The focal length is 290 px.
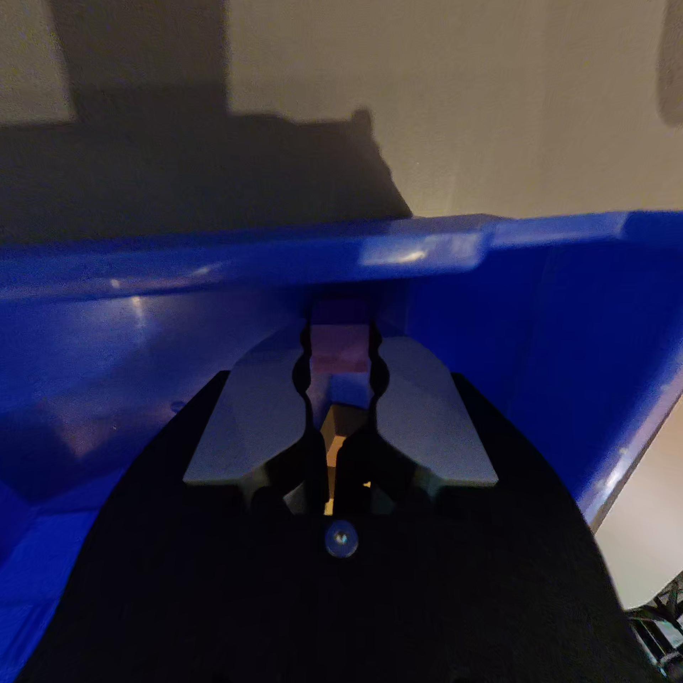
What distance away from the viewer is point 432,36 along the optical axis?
0.319 feet

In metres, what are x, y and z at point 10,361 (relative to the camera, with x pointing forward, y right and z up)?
(0.145, -0.167, -0.010)

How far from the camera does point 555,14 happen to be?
0.317ft

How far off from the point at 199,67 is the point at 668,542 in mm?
565

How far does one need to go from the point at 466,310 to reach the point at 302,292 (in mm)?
75

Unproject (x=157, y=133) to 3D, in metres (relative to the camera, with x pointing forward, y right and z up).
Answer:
(0.105, -0.067, 0.076)

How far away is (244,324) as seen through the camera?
0.473 ft

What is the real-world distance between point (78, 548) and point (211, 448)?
0.706ft

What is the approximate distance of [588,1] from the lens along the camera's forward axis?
0.314 feet

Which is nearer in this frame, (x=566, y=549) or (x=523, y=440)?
(x=566, y=549)

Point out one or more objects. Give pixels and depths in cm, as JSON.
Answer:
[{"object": "purple cube", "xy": [340, 343], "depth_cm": 12.2}, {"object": "table", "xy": [517, 110], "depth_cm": 10.9}, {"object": "blue bin", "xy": [406, 255], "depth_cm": 4.1}]

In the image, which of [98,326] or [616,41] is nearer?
[616,41]

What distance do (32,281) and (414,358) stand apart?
93 millimetres

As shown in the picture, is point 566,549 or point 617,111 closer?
point 566,549

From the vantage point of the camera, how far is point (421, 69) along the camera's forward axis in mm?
101

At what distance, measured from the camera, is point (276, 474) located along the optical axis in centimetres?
6.8

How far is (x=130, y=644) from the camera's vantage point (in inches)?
1.53

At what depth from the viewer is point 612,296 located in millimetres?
49
